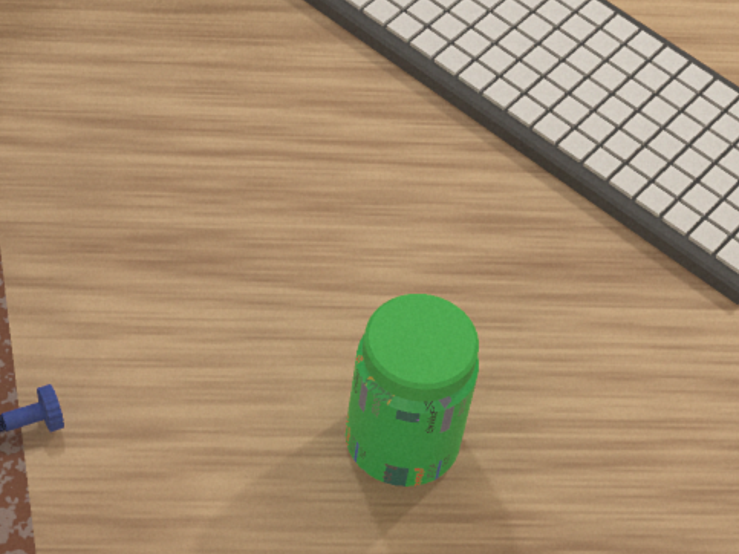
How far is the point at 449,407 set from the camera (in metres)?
0.926

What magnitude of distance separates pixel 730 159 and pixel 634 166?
0.059m

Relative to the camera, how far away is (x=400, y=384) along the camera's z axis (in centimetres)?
91.1

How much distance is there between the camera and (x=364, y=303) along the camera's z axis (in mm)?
1053

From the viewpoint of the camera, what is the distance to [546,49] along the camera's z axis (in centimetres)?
115.9

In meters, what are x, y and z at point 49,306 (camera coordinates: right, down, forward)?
(-0.174, 0.016, 1.034)

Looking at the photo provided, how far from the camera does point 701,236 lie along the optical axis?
42.55 inches

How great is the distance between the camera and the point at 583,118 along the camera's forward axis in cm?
112.9

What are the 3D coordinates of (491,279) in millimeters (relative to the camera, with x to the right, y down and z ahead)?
(69, 1, 1071)

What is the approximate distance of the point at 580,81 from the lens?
3.762ft

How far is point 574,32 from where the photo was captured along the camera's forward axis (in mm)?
1166

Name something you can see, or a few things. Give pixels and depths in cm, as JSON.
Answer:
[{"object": "keyboard", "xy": [548, 69], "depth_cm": 114.8}, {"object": "bolt", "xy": [16, 418], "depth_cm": 97.1}, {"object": "jar", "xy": [412, 389], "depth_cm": 91.1}]
